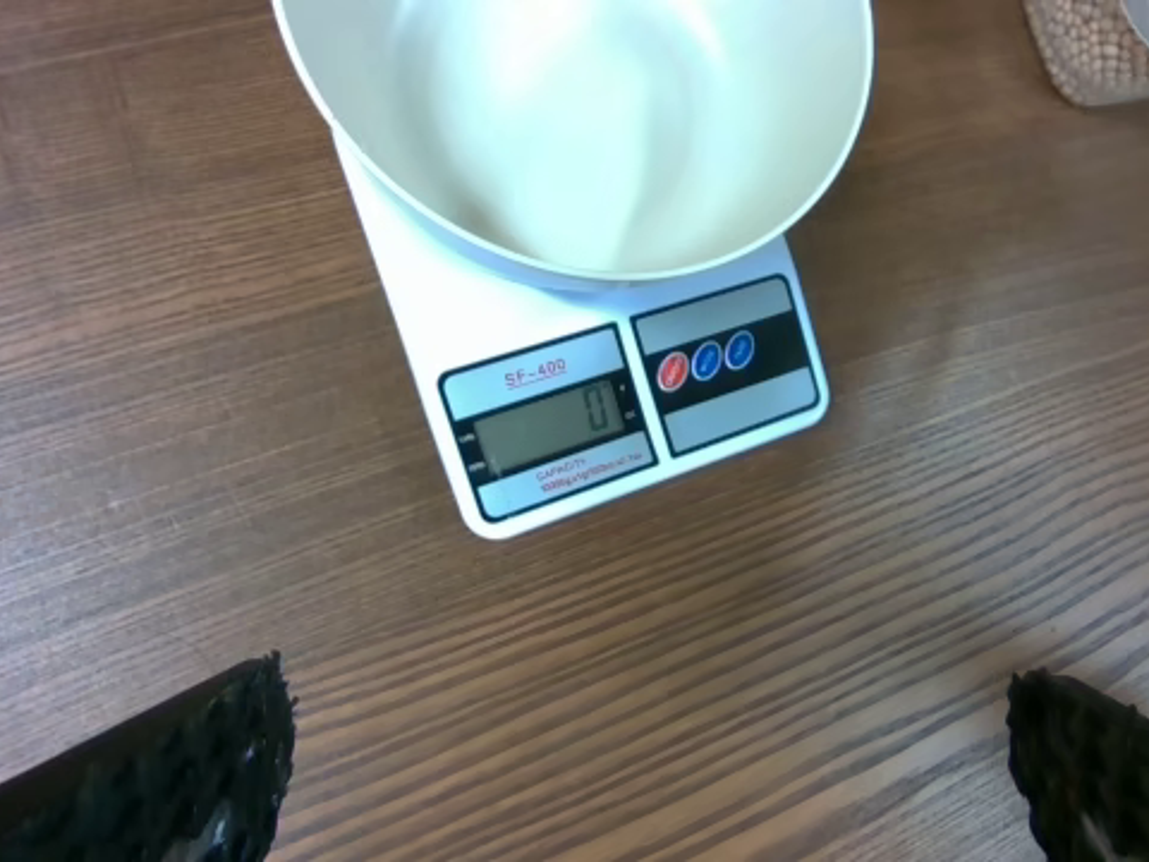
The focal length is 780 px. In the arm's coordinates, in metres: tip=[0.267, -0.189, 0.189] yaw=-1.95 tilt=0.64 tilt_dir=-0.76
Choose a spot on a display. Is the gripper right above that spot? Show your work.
Display: pixel (558, 422)
Going straight down, the gripper lands at: (523, 592)
Offset right in the picture ≈ 0.010 m
Offset up in the picture ≈ 0.062 m
Picture right, in the arm's axes = (cos(yaw), sin(yaw)) = (cos(-1.95), sin(-1.95)) = (-0.370, -0.929)
Picture up, in the arm's axes = (-sin(yaw), cos(yaw)) = (0.929, -0.370)
Move = offset right × picture right + offset up × picture up = 0.010 × (-0.370, -0.929) + 0.062 × (0.929, -0.370) = (0.054, -0.032) m
Goal = tip + move = (0.267, -0.189) + (0.054, -0.032) = (0.321, -0.221) m
Length of the move = √(0.054² + (-0.032)²) = 0.063 m
Lined up (within 0.02 m)? 0.063 ≥ 0.02, so no
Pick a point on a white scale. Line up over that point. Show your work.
White scale: pixel (597, 391)
Going straight down, the gripper lands at: (523, 592)
Offset right in the picture ≈ 0.023 m
Offset up in the picture ≈ 0.074 m
Picture right, in the arm's axes = (cos(yaw), sin(yaw)) = (cos(-1.95), sin(-1.95)) = (-0.370, -0.929)
Picture up, in the arm's axes = (-sin(yaw), cos(yaw)) = (0.929, -0.370)
Move = offset right × picture right + offset up × picture up = 0.023 × (-0.370, -0.929) + 0.074 × (0.929, -0.370) = (0.060, -0.049) m
Goal = tip + move = (0.267, -0.189) + (0.060, -0.049) = (0.327, -0.238) m
Length of the move = √(0.060² + (-0.049)²) = 0.077 m
Lined up before moving (within 0.02 m)? 0.077 ≥ 0.02, so no
